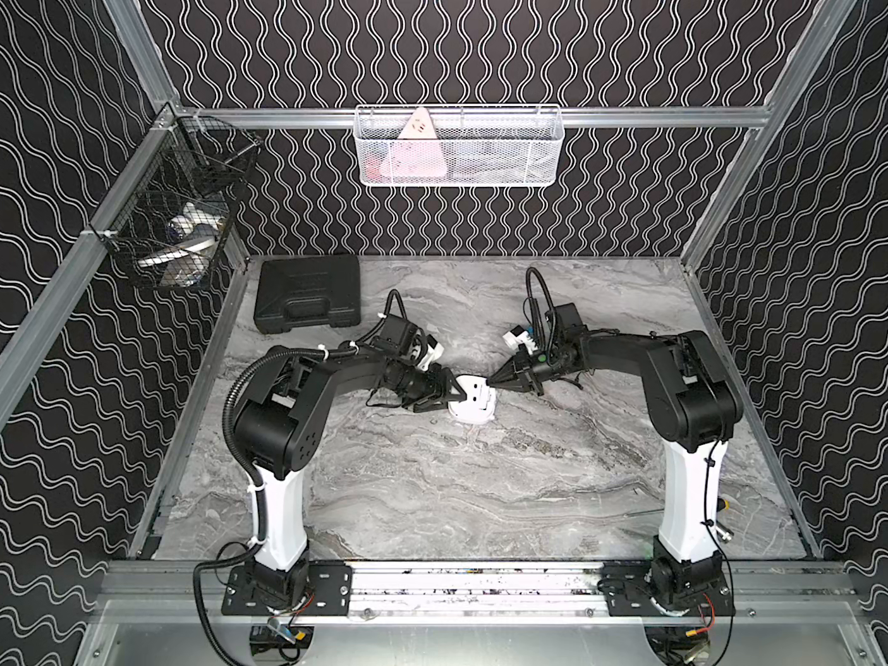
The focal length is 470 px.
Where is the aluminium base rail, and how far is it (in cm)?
(381, 589), 77.2 cm
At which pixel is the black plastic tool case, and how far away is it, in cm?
(291, 292), 109.2 cm
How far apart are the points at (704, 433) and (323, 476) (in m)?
0.640
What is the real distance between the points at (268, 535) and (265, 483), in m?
0.099
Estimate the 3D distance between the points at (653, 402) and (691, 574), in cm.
26.2
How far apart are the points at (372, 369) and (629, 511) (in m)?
0.531
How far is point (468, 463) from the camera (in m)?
0.893
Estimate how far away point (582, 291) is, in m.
1.162
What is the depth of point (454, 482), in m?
0.871
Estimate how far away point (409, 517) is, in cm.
83.4
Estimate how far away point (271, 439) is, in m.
0.523
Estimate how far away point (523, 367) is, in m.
0.883
